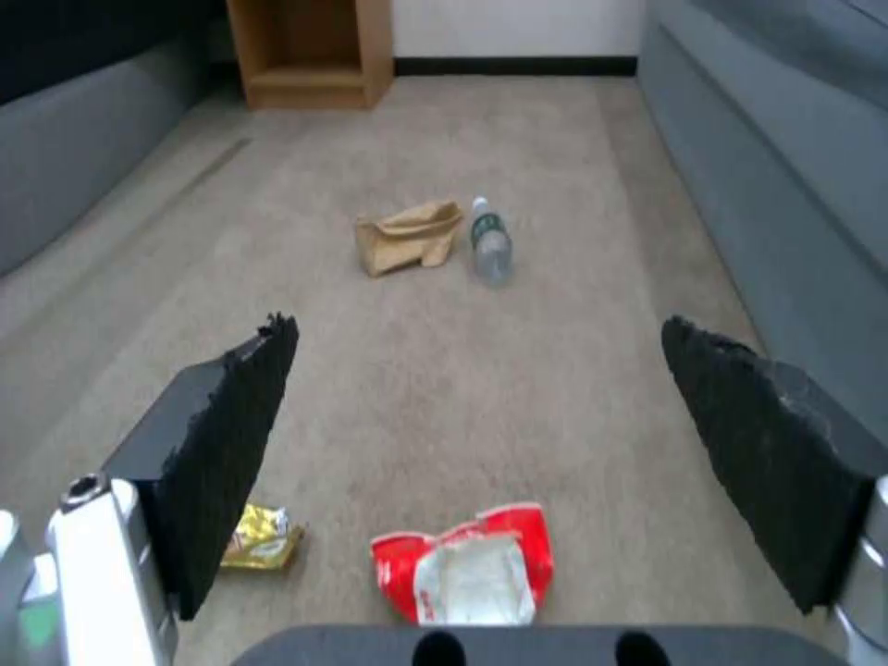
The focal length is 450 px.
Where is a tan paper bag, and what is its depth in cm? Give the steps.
Position in the image: (417, 234)
Edge pixels: (359, 252), (457, 228)
Span in pixels = sqrt((457 - 359)^2 + (252 - 228)^2) = 101 px
Actual span: about 17.0 cm
Distance = focal length * actual span / span in pixels = 450 * 17.0 / 101 = 75.7 cm
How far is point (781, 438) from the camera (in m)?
0.086
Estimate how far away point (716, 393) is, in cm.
10.4
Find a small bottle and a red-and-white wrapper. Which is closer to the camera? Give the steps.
Small bottle: pixel (491, 243), depth: about 70.5 cm
Red-and-white wrapper: pixel (482, 572), depth: about 37.0 cm
Compare the depths: 37.0 < 70.5
Answer: red-and-white wrapper
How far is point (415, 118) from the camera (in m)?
1.295
